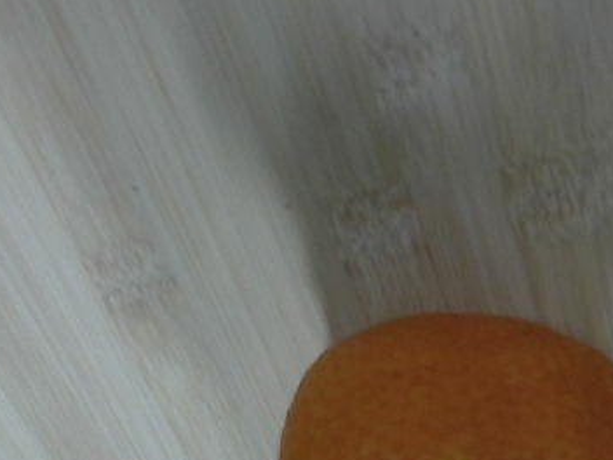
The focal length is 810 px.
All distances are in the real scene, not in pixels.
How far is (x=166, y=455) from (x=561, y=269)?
0.367 feet

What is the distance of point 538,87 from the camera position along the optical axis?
15.0cm

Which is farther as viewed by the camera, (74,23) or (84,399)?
(84,399)

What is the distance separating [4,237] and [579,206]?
126mm

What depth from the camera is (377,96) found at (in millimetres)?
157

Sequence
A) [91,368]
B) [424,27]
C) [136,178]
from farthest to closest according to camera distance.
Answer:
1. [91,368]
2. [136,178]
3. [424,27]

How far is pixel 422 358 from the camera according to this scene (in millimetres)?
146

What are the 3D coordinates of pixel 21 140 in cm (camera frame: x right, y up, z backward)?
(-5.9, 1.9, -17.6)

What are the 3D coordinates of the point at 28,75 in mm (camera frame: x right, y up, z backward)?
(-55, 31, -169)

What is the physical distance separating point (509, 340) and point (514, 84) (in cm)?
4.9

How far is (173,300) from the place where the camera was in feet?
0.618

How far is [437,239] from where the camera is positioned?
16.9 centimetres

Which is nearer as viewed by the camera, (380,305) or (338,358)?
(338,358)

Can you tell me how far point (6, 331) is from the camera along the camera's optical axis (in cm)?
20.2

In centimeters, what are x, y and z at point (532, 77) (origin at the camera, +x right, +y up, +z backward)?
(4.3, 2.9, -14.9)

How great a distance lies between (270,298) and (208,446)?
49mm

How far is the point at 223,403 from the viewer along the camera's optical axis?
20.0cm

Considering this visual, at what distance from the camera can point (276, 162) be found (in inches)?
6.59

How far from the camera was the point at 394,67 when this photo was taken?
0.153m

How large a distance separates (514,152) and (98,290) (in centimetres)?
9.9

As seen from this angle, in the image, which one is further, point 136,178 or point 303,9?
point 136,178

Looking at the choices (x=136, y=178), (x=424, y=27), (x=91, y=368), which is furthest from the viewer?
(x=91, y=368)

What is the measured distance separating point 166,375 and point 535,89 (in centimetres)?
11.0
